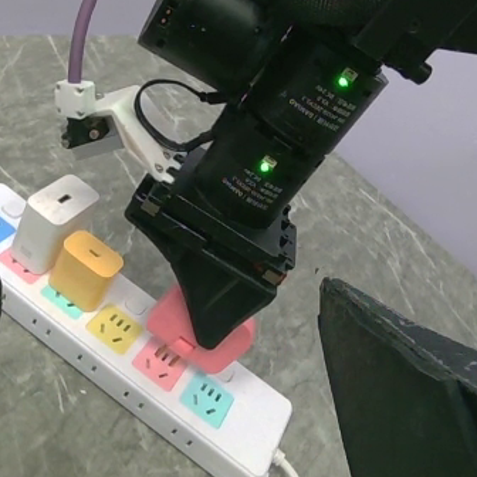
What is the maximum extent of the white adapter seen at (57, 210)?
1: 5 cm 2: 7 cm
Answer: 2
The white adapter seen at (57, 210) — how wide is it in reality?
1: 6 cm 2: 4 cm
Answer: 2
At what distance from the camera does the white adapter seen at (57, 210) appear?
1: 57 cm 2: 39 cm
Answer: 2
